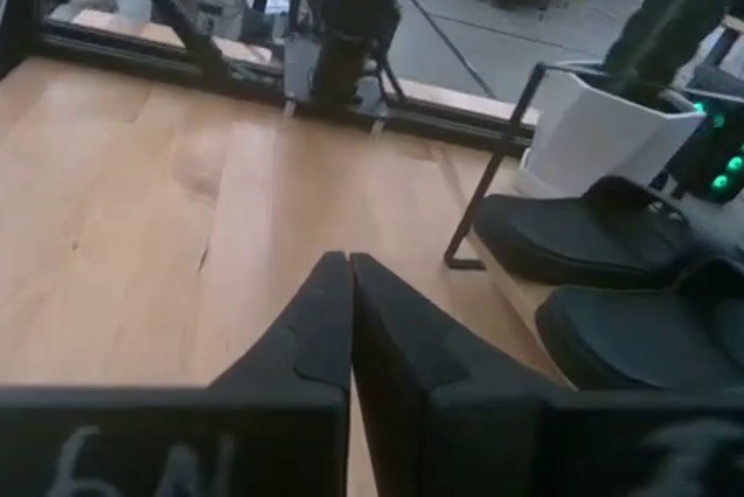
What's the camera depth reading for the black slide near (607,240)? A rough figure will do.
40 cm
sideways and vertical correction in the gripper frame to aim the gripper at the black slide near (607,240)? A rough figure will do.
right 22 cm, down 12 cm
